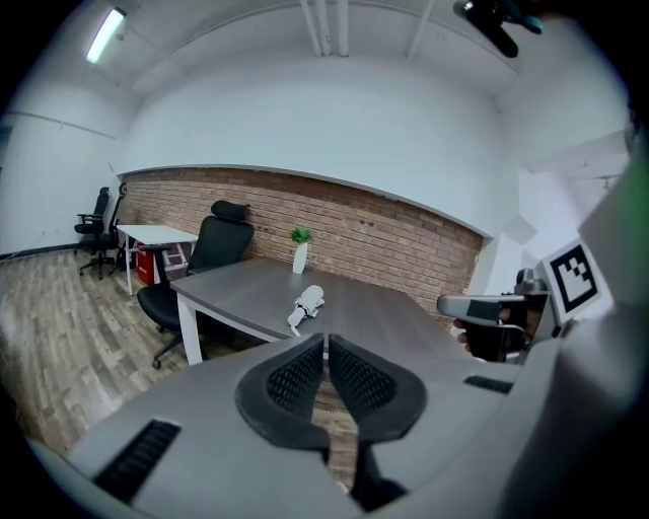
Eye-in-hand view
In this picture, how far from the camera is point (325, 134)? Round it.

~93 centimeters.

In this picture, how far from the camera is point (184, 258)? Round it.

~108 centimeters.

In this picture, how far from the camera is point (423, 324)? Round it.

~65 centimeters.

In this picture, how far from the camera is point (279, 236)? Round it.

~119 centimeters.

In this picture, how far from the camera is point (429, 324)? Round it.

~66 centimeters.

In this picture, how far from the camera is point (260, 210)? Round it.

~118 centimeters.

